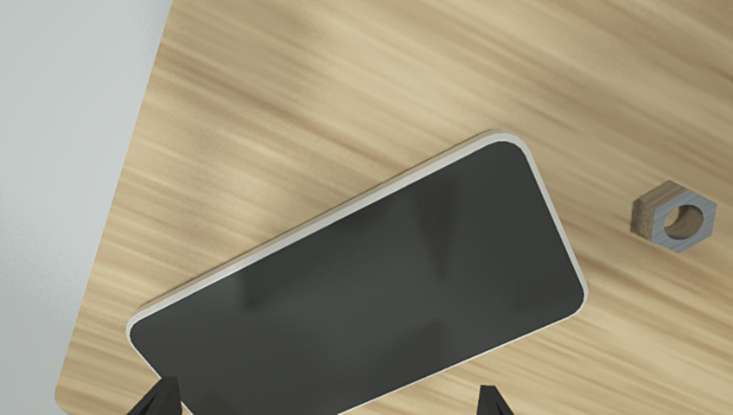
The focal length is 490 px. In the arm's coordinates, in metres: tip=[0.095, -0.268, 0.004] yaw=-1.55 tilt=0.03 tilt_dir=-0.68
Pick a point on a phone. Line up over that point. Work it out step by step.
Phone: at (372, 291)
Spot straight below the gripper: (336, 319)
Gap right in the picture ~ 0.012 m
Gap up in the picture ~ 0.011 m
Picture right, in the arm's axes = (cos(yaw), sin(yaw)) = (cos(-1.55), sin(-1.55)) = (0.021, -1.000)
Picture up, in the arm's axes = (-sin(yaw), cos(yaw)) = (1.000, 0.021)
Move = gap right * picture right + gap up * picture up = 0.012 * (0.021, -1.000) + 0.011 * (1.000, 0.021) = (0.011, -0.012) m
Target = tip + move = (0.095, -0.268) + (0.011, -0.012) = (0.106, -0.280) m
Length of the move = sqrt(0.011**2 + (-0.012)**2) = 0.016 m
Lined up to begin with (within 0.02 m)? 0.016 < 0.02, so yes
